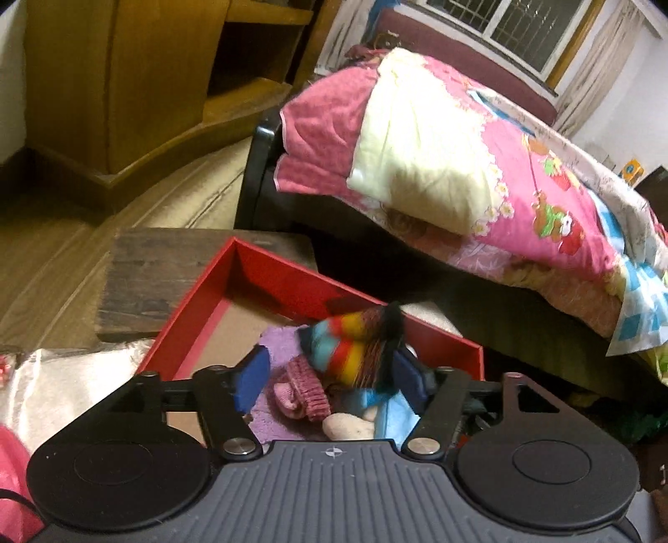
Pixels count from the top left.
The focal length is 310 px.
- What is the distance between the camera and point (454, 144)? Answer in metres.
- 0.332 metres
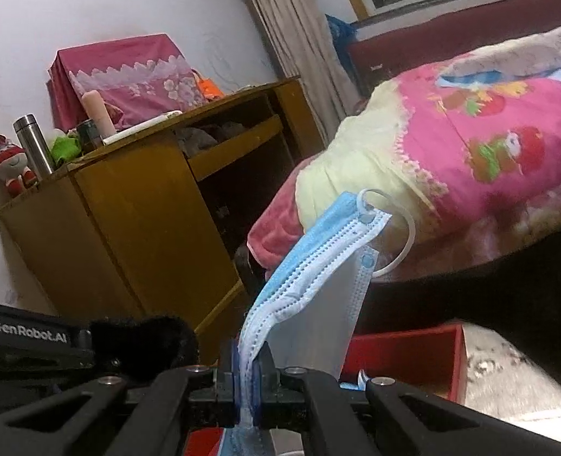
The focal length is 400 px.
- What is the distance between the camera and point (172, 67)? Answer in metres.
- 1.617 metres
